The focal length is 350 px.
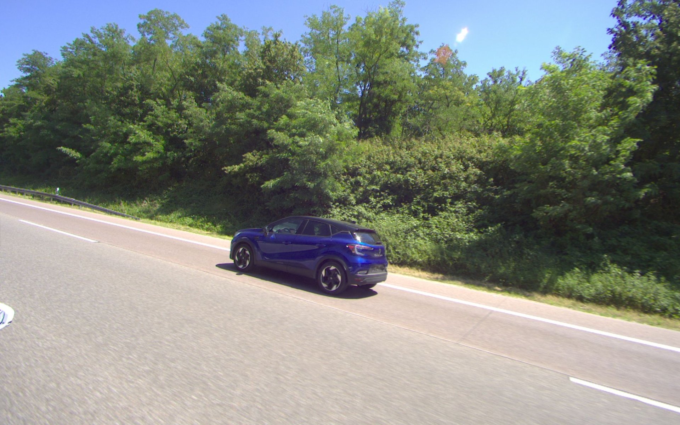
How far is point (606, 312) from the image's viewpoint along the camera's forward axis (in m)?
10.1

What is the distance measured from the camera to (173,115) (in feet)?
98.4

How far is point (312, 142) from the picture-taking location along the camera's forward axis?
740 inches

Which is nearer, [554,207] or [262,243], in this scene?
[262,243]

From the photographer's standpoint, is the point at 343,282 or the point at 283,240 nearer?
the point at 343,282

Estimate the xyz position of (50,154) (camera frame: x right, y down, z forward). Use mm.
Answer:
(-34760, -7772, 41708)

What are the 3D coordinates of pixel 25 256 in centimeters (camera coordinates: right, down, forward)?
(-642, 68, 710)

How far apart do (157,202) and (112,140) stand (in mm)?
10325

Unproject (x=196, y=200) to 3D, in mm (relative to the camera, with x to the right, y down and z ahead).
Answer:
(-11042, -1559, 26575)

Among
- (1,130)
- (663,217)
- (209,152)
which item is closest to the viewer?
(663,217)

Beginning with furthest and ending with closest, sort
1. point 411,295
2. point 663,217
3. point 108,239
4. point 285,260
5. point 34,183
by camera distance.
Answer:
point 34,183 > point 663,217 > point 108,239 > point 411,295 > point 285,260

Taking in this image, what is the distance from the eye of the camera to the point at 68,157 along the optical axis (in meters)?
39.9

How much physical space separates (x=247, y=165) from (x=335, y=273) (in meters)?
16.6

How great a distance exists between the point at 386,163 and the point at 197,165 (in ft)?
56.5

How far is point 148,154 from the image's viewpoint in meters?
28.0

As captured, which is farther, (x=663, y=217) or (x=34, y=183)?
(x=34, y=183)

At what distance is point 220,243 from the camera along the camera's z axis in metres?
15.1

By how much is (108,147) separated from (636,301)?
37508 millimetres

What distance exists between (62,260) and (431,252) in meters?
12.3

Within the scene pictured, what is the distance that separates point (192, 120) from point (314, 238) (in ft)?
81.8

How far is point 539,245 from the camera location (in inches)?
555

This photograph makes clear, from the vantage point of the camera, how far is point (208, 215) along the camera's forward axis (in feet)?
78.1

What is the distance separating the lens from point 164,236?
15041 mm
